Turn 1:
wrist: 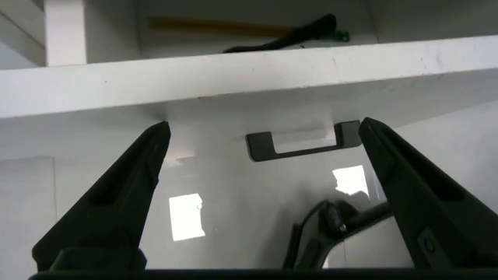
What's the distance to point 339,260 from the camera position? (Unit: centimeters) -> I'd say 41.2 centimeters.
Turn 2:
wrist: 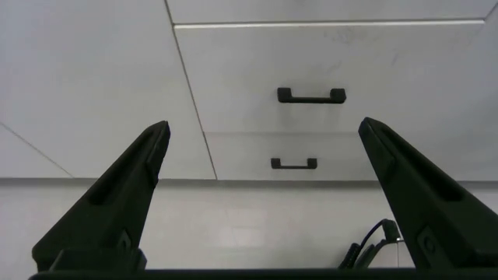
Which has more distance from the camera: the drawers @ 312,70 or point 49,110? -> I think point 49,110.
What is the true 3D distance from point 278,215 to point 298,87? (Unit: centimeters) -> They're about 39.7 centimeters apart.
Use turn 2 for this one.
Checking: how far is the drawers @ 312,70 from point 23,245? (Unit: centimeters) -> Close to 81.7 centimeters.
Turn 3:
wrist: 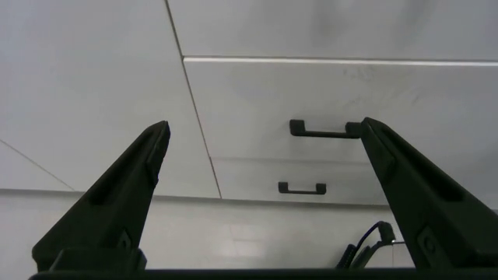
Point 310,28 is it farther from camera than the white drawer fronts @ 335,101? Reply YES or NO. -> NO.
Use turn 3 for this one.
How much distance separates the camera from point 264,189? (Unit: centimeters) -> Roughly 57.7 centimeters from the viewpoint.
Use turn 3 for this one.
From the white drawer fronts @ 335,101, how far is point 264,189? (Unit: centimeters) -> That's roughly 29.7 centimeters.
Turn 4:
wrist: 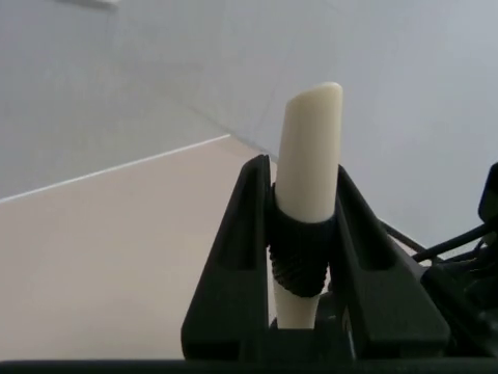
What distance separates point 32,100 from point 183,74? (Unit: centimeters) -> That's roughly 27.1 centimeters.
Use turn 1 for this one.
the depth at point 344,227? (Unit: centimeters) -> It's 43.8 centimeters away.
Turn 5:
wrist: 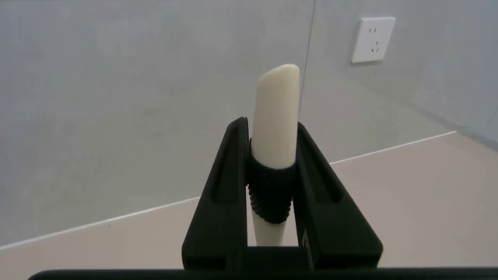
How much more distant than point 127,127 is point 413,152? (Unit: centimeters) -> Point 413,152 is farther by 32.5 centimeters.
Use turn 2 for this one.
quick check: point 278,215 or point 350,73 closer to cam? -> Point 350,73 is nearer the lens.
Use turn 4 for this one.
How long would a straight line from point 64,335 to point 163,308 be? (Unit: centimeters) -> About 11.7 centimeters.
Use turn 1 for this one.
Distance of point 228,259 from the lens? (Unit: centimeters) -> Somewhere near 55.6 centimeters.
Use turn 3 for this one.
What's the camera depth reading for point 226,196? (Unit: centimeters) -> Approximately 62.4 centimeters.
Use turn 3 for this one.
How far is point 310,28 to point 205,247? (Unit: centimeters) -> That's roughly 57.4 centimeters.
